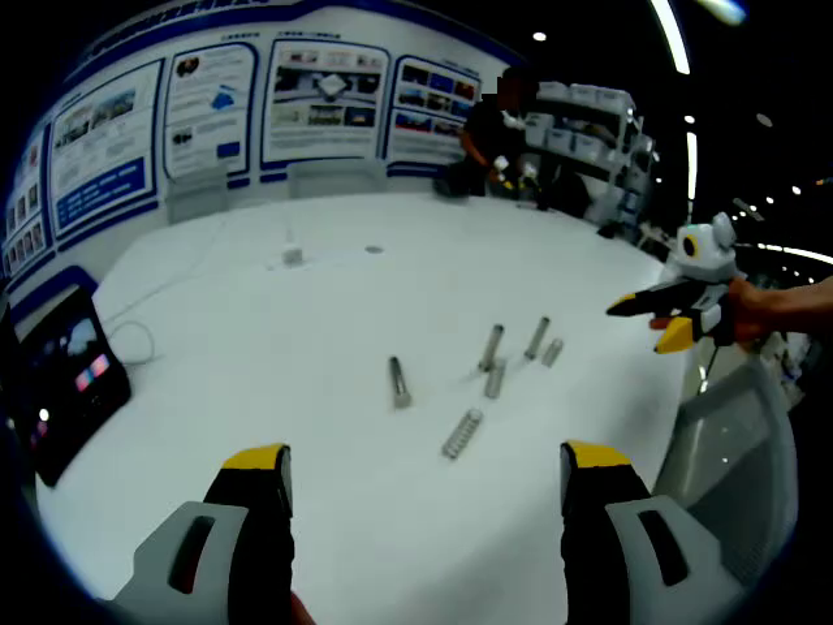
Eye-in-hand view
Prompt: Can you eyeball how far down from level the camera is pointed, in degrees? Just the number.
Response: 34

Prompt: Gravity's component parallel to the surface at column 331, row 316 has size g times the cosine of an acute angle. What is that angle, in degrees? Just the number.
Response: 90

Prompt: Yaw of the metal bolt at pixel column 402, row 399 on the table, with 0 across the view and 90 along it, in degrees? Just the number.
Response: 78

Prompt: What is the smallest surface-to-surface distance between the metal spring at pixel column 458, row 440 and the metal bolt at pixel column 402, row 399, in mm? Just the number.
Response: 51

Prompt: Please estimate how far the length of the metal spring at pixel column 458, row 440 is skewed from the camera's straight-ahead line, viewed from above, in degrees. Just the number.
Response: 30

